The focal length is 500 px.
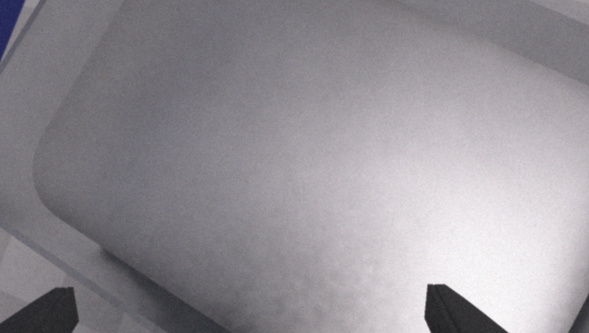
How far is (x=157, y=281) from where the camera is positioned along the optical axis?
0.243m

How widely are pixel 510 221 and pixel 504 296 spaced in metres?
0.033

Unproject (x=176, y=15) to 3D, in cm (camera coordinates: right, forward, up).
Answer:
(-6.3, 26.2, 8.0)

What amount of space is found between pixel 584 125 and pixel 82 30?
0.804 ft

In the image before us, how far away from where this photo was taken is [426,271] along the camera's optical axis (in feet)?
0.738

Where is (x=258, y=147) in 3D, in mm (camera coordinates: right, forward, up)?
(-18, 245, 9)

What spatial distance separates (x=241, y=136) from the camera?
247 mm

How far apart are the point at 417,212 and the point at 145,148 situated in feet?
0.454

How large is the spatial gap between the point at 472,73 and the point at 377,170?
0.211 ft

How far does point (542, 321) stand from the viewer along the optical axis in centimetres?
21.5

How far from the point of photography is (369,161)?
236 mm

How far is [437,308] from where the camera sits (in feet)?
0.453

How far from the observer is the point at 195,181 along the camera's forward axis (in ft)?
0.811

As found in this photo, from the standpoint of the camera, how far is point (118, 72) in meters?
0.262
